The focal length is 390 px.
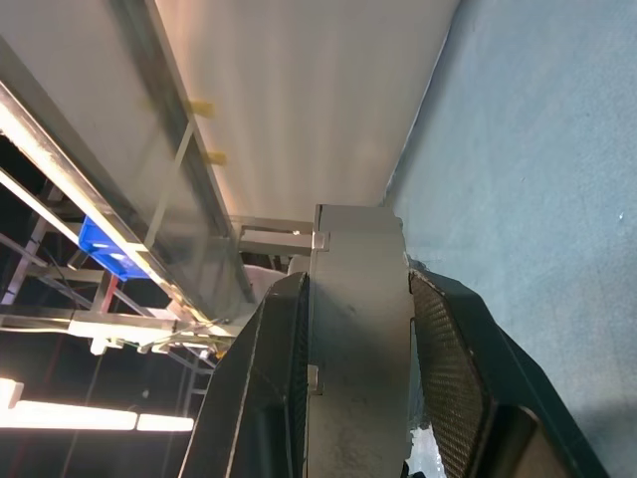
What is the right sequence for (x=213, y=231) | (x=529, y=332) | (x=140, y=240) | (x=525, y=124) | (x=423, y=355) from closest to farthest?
(x=423, y=355)
(x=529, y=332)
(x=525, y=124)
(x=140, y=240)
(x=213, y=231)

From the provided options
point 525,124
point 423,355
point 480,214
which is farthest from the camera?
point 480,214

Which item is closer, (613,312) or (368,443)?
(368,443)

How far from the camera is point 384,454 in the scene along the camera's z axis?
0.282ft

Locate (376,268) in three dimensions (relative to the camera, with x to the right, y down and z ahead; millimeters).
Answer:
(15, 7, 97)

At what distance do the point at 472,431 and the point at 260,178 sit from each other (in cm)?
82.5

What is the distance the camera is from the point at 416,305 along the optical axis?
90mm

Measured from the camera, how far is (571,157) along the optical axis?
0.226m

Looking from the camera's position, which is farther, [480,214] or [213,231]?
[213,231]

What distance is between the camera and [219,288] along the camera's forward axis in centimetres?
100.7

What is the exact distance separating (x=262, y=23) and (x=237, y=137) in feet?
0.850

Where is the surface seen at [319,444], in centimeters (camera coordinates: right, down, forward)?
(0.1, 4.6, 8.7)

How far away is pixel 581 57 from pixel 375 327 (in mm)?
234

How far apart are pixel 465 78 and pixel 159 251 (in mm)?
506

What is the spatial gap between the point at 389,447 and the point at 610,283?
0.163 m

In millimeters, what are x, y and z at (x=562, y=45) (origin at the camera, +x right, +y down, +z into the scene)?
(158, -124, 248)

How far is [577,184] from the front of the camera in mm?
218

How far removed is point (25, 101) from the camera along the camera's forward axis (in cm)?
32.5

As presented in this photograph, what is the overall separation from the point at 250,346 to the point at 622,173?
8.06 inches

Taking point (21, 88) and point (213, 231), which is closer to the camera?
point (21, 88)

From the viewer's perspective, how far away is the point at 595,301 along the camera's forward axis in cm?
19.5

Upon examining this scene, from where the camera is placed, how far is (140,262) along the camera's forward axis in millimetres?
640

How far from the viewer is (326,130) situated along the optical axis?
2.367 feet
